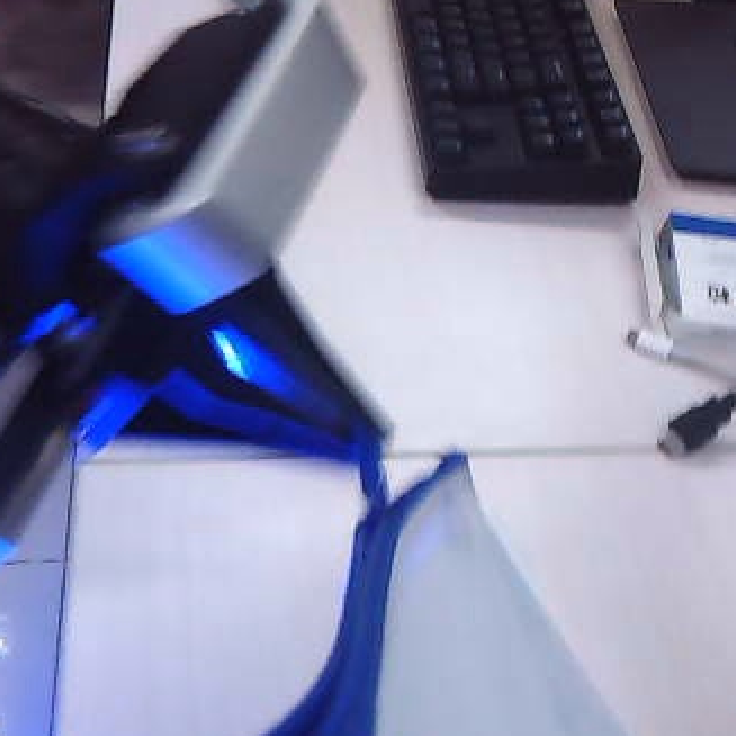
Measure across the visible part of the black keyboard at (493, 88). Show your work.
True size ≈ 13.3 cm
Opposite edges: (410, 88), (615, 88)
Apparent size = 615 − 410 = 205 px
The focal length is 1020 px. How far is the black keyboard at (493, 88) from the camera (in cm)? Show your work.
Distance from the camera = focal length × true size ÷ apparent size = 1020 × 13.3 ÷ 205 = 66.2 cm
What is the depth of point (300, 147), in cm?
20.8
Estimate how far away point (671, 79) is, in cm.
74.5
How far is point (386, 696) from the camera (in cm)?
42.8
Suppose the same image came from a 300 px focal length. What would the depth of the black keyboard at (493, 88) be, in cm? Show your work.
Distance from the camera = focal length × true size ÷ apparent size = 300 × 13.3 ÷ 205 = 19.5 cm
